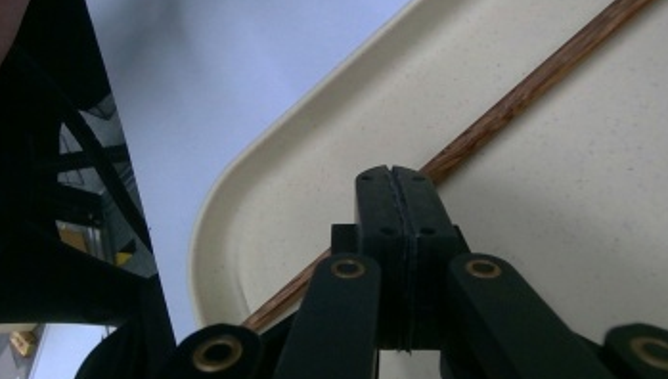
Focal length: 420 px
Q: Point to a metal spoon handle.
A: I can't find the metal spoon handle in this picture.
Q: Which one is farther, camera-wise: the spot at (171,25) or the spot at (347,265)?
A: It's the spot at (171,25).
